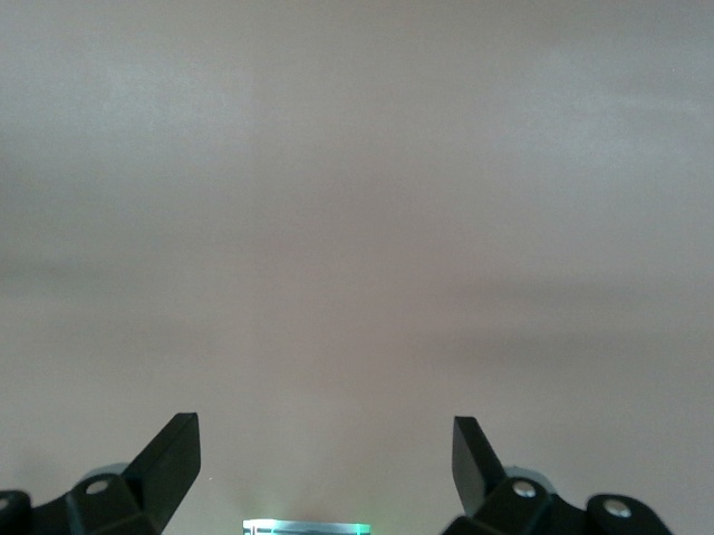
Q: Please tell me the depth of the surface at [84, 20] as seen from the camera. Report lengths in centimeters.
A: About 50.9 centimeters.
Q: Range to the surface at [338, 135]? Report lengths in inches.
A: It's roughly 21.1 inches from the lens.
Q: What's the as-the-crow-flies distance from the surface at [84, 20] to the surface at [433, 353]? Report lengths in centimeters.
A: approx 60.3 centimeters
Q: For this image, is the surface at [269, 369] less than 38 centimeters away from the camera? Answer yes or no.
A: no
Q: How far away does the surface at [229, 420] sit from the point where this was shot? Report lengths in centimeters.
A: Close to 62.2 centimeters.
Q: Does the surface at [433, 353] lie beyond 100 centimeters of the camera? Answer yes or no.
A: no
